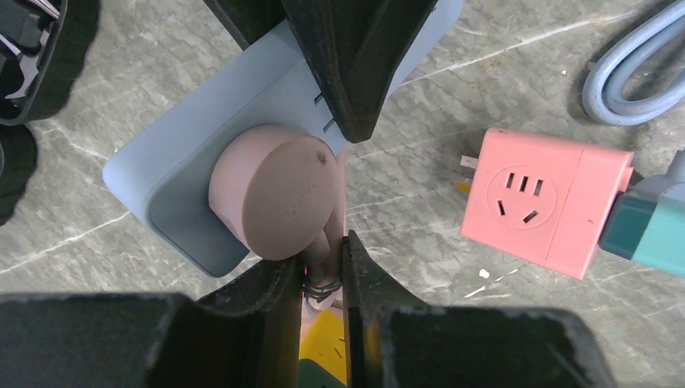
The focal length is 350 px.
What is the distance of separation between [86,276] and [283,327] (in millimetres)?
358

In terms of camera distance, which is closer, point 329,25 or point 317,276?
point 329,25

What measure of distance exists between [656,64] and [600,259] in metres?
0.12

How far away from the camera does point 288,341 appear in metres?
0.09

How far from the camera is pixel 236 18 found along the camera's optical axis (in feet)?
0.36

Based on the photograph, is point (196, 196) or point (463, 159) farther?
point (463, 159)

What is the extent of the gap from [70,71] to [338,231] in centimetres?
29.8

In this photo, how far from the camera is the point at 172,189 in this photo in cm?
8.5

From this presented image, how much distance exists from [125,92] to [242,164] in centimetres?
26.3

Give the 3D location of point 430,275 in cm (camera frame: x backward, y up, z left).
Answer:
(-25.2, -5.7, -6.5)

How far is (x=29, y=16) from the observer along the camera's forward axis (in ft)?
0.86

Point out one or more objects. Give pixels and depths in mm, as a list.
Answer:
- pink cube socket (537, 206): 161 mm
- light blue socket block (174, 182): 85 mm
- round pink plug (275, 190): 88 mm
- teal plug (650, 234): 141 mm

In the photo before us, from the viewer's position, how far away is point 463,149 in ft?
0.75

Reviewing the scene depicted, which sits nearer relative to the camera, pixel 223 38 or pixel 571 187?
pixel 571 187

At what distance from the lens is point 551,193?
0.16 meters

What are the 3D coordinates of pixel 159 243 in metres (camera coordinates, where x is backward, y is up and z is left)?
(-0.311, -0.043, 0.163)

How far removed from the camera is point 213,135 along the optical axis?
0.09m

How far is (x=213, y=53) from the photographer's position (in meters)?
0.26
